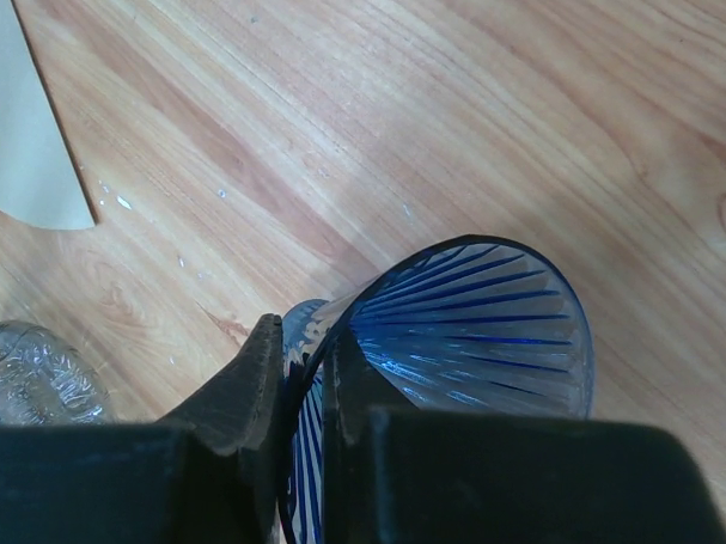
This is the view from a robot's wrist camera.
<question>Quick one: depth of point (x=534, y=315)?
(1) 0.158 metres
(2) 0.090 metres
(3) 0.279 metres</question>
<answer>1</answer>
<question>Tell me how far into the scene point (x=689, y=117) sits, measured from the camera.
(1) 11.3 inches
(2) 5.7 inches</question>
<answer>2</answer>
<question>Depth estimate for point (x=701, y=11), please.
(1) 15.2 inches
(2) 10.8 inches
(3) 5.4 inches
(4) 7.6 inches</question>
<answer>3</answer>
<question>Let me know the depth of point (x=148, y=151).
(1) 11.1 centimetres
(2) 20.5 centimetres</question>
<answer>2</answer>
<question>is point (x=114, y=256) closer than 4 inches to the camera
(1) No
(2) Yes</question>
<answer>1</answer>
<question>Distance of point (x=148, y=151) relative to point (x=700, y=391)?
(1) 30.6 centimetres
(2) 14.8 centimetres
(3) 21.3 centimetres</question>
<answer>3</answer>
